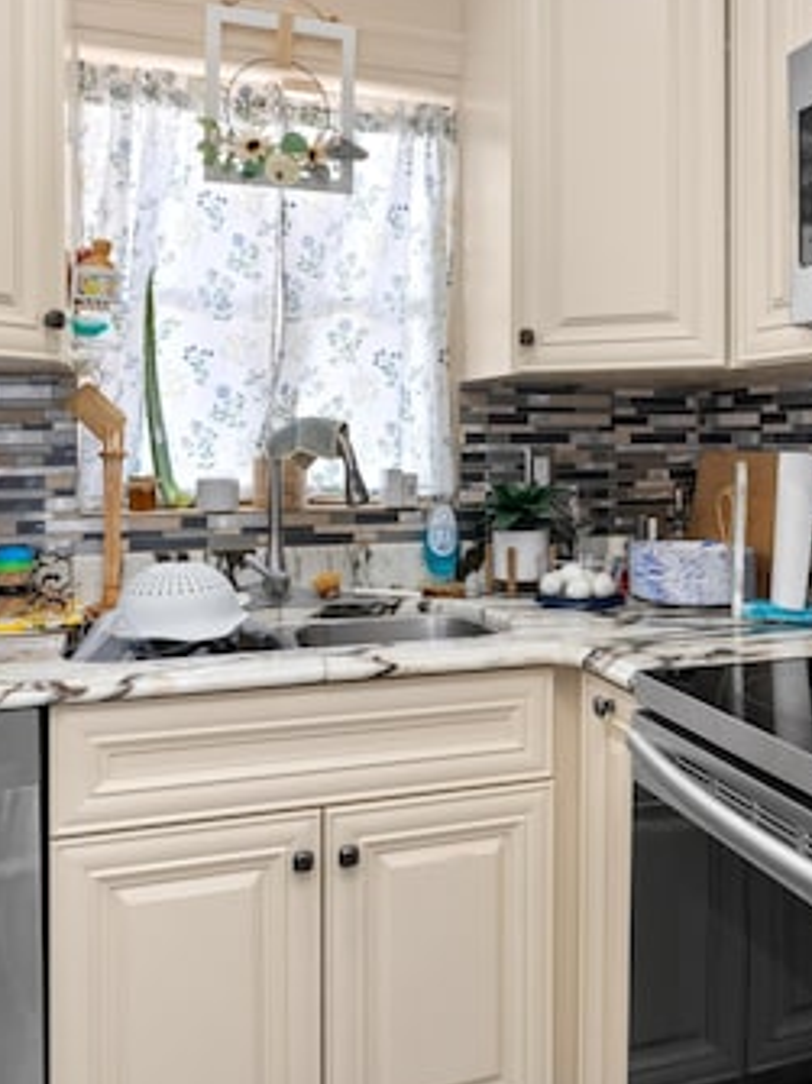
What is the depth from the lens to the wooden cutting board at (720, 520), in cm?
217.6
